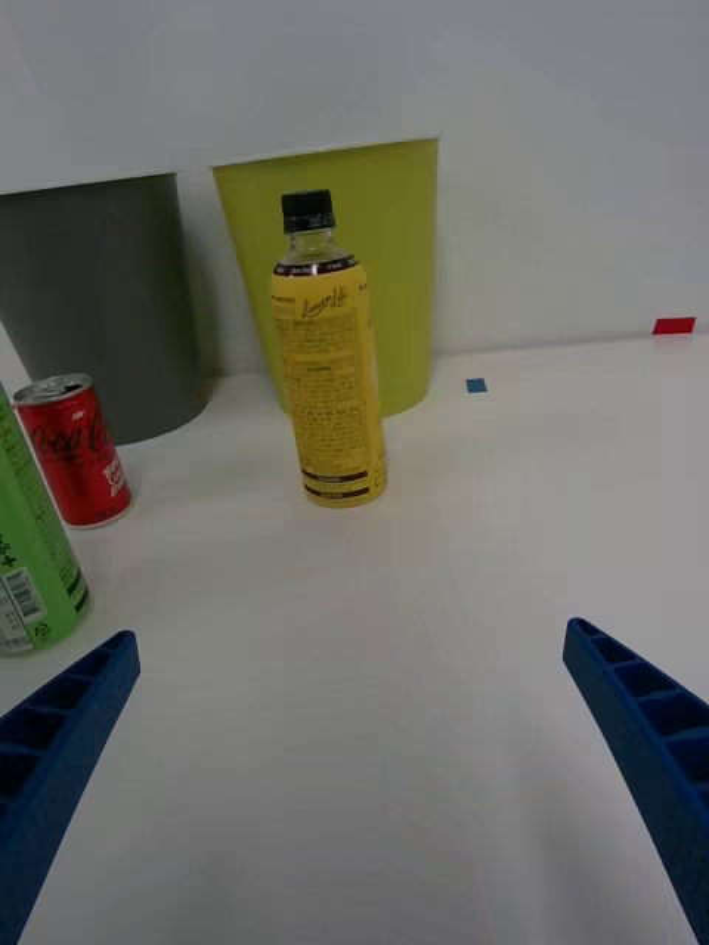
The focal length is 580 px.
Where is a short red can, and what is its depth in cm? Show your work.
Location: (73, 451)
Edge pixels: (46, 378), (104, 523)
Size in pixels = sqrt((104 - 46)^2 + (523 - 378)^2) = 156 px
Real size: about 11.3 cm
Distance from the camera = focal length * real size / size in pixels = 580 * 11.3 / 156 = 42.0 cm
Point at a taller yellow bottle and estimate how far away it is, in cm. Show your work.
Location: (325, 361)
Edge pixels: (308, 209), (346, 506)
Size in pixels = sqrt((346 - 308)^2 + (506 - 209)^2) = 299 px
Real size: about 19.5 cm
Distance from the camera = focal length * real size / size in pixels = 580 * 19.5 / 299 = 37.8 cm
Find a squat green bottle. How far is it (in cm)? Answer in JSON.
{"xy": [31, 538], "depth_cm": 29.8}
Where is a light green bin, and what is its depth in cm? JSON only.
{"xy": [377, 250], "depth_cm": 46.4}
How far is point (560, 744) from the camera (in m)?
0.241
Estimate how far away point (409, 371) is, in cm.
54.5
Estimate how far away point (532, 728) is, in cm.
24.9
